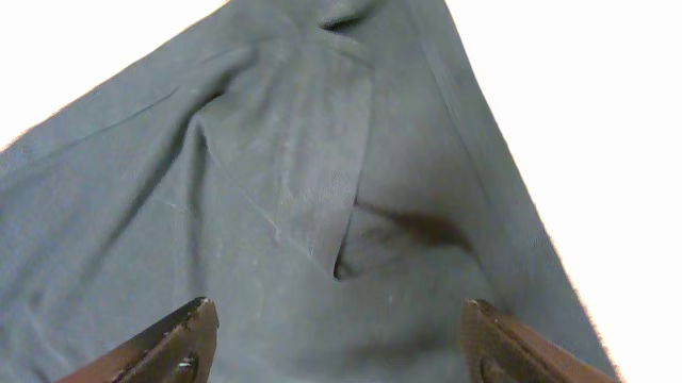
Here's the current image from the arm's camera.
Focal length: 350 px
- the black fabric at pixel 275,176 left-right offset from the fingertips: 4.0 cm left
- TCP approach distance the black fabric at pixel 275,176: 13.0 cm
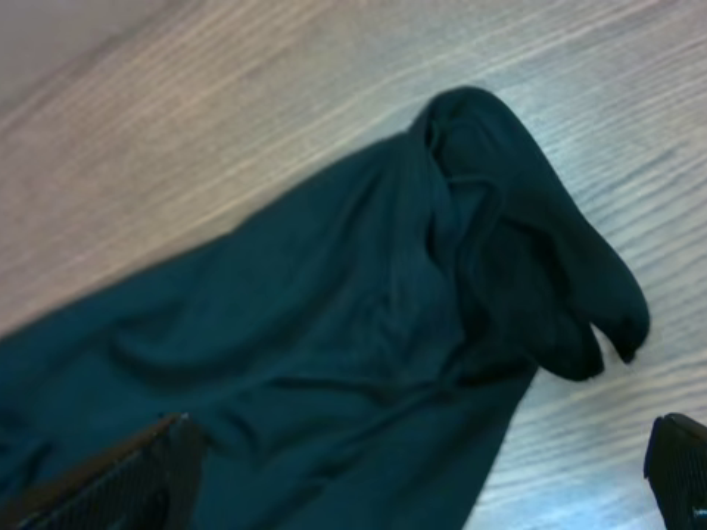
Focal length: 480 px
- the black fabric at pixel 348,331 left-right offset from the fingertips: 5.2 cm left
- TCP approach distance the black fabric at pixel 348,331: 19.9 cm
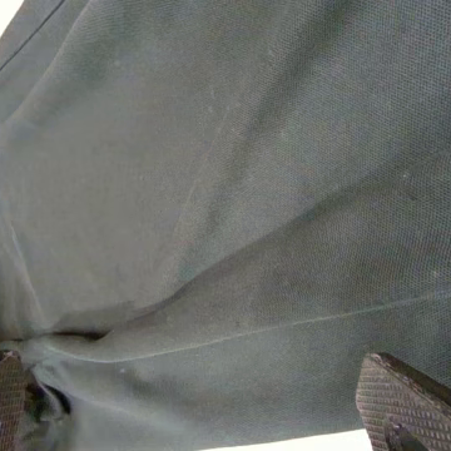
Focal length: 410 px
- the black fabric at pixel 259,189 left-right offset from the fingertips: 3.0 cm right
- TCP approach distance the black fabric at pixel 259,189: 9.9 cm
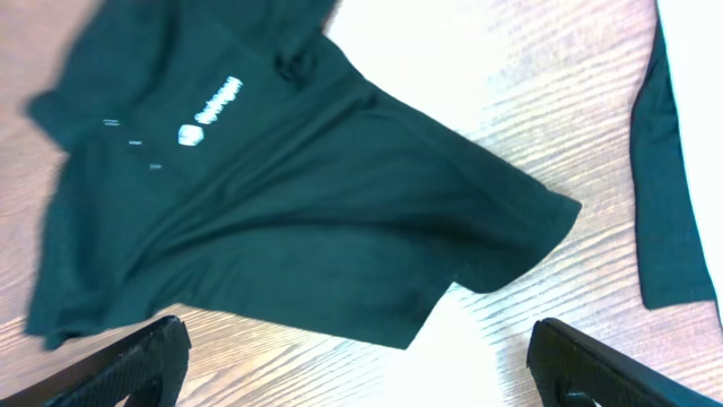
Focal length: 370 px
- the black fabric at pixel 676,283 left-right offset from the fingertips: 30.6 cm right
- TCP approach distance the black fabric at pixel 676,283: 21.7 cm
